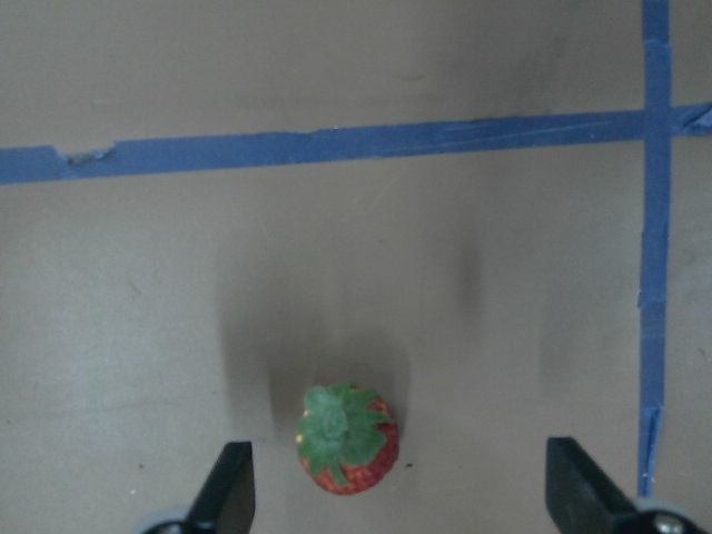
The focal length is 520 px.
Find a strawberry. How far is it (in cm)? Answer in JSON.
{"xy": [347, 438], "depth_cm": 14.3}
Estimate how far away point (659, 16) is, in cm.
16.8
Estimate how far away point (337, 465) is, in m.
0.143
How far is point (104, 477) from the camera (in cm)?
16.3
